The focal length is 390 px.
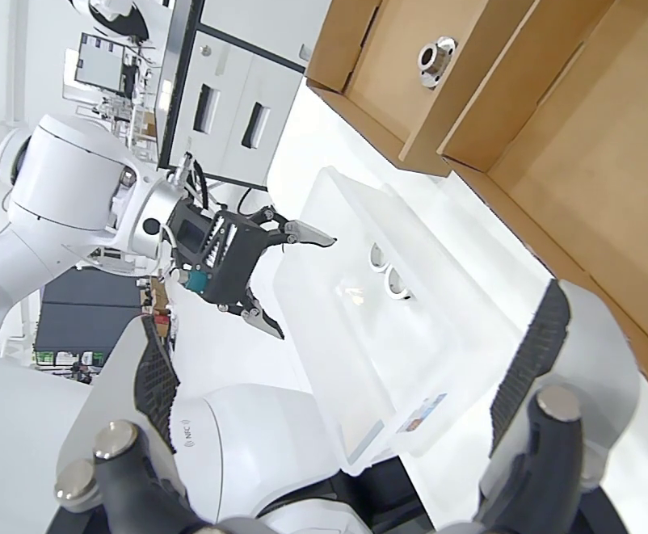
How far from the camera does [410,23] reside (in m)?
0.523

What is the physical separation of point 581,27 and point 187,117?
89.1 cm

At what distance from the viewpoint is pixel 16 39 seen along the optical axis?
5.262 meters

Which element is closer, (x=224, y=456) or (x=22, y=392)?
(x=22, y=392)

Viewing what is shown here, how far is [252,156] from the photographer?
1128 mm

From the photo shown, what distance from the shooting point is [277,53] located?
983mm

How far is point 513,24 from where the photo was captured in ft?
1.117

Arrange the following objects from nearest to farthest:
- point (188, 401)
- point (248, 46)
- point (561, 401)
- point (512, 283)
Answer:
point (561, 401)
point (512, 283)
point (188, 401)
point (248, 46)

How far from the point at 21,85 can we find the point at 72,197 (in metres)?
6.919

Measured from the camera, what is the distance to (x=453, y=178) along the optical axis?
423 millimetres

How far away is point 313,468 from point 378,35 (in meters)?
0.629

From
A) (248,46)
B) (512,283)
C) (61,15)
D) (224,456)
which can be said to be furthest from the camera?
(61,15)

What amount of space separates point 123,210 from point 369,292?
0.301 metres

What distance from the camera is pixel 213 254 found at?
0.973 feet

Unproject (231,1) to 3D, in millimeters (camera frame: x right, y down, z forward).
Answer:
(-203, -570, 874)

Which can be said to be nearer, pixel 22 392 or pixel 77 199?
pixel 77 199

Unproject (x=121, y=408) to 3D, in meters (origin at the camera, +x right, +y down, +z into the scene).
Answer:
(-0.047, 0.032, 0.089)

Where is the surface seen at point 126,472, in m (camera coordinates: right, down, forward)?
(-0.038, 0.039, 0.073)

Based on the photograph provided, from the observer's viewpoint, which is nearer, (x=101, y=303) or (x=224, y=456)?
(x=224, y=456)

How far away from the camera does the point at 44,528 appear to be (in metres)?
0.345

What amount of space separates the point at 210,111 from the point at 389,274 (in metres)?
0.737

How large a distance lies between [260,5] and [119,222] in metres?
0.765

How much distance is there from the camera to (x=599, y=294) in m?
0.261
